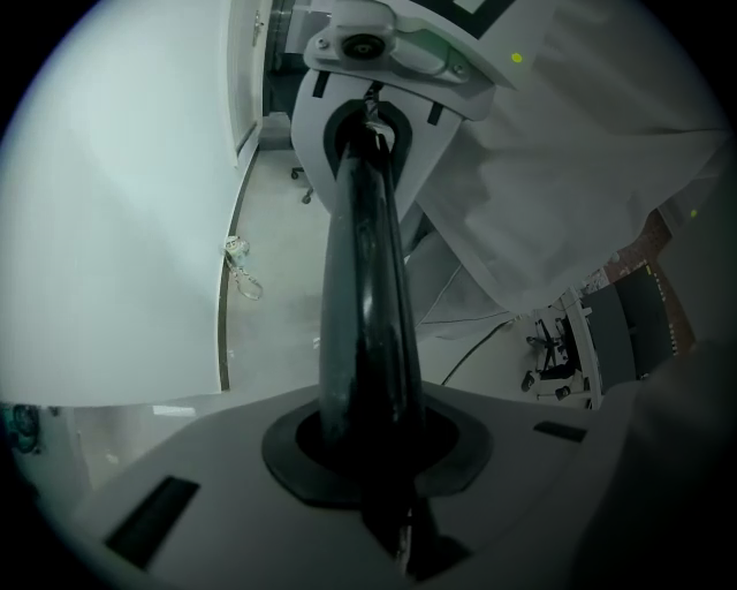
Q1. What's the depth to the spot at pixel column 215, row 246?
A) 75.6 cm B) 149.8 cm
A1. A)

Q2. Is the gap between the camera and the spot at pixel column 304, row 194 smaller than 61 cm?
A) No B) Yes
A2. A)

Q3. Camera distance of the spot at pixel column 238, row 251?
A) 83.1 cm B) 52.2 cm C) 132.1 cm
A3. A)

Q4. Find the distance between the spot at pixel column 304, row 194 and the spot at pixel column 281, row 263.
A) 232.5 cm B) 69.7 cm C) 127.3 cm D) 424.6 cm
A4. B)

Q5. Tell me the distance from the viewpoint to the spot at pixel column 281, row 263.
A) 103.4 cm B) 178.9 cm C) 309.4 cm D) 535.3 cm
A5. A)

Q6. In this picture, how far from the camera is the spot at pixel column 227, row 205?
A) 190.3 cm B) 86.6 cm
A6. B)

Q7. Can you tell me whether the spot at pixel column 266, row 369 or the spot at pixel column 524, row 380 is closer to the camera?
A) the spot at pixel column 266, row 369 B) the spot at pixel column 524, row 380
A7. A)

